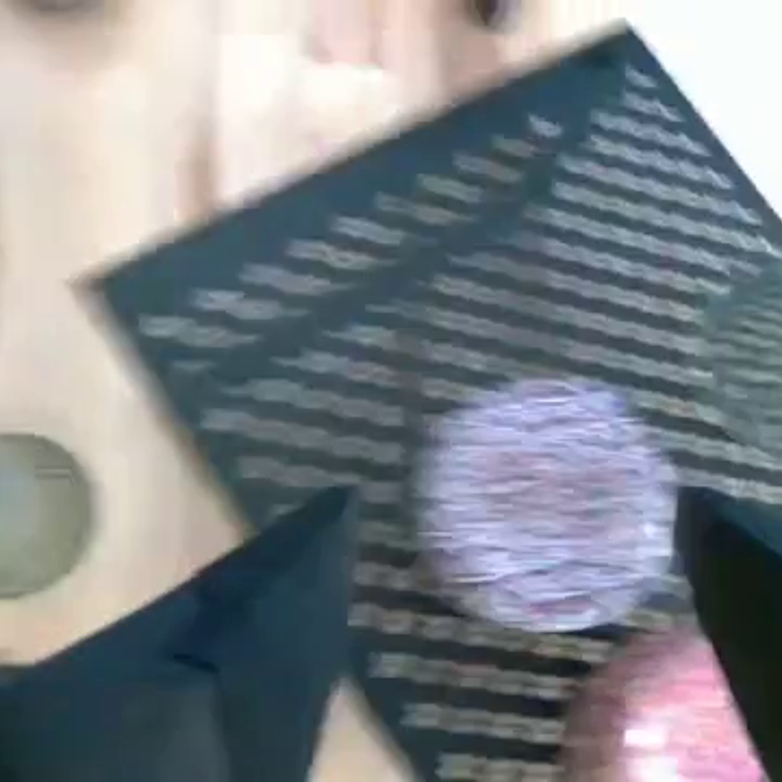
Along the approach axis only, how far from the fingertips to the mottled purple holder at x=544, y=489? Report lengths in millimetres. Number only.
51

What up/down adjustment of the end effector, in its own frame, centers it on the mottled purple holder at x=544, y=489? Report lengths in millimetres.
down: 22

